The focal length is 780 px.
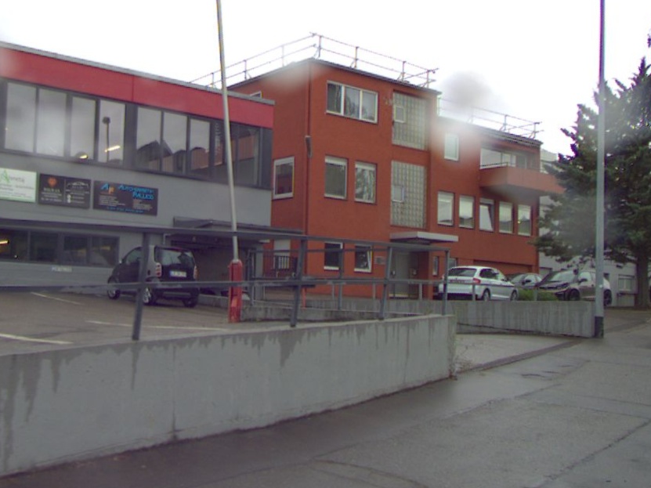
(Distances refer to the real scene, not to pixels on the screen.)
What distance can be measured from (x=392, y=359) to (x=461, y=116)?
36595 millimetres

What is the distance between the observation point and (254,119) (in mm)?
25758

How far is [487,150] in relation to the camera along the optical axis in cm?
5087

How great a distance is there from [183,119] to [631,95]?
15.9m

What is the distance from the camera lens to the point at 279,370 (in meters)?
6.77

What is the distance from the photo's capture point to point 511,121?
47038 mm

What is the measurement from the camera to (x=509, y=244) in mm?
46507

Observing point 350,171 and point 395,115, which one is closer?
point 350,171

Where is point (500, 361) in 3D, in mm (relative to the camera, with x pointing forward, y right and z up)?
(12269, 2469, -1658)

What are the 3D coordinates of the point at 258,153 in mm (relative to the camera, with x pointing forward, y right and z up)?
(26180, -2286, 2910)

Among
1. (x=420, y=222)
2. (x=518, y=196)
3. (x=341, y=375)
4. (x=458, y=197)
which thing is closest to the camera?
(x=341, y=375)

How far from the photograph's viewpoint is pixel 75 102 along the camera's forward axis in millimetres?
24704

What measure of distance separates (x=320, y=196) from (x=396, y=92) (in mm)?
6534

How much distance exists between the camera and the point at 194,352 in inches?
232

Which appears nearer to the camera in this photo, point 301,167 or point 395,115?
point 301,167

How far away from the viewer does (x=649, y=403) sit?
9.30 meters

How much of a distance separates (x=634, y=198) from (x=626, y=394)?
23177mm

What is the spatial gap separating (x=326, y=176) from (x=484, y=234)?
49.1ft

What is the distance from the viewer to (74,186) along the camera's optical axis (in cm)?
2105

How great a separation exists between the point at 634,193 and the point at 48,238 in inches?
813

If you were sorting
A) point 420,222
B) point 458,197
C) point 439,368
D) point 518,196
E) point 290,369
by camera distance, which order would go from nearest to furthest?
point 290,369 → point 439,368 → point 420,222 → point 458,197 → point 518,196

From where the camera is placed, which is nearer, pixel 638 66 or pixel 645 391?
pixel 645 391

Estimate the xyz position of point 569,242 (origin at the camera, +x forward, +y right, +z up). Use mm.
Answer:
(33499, 9236, 37)
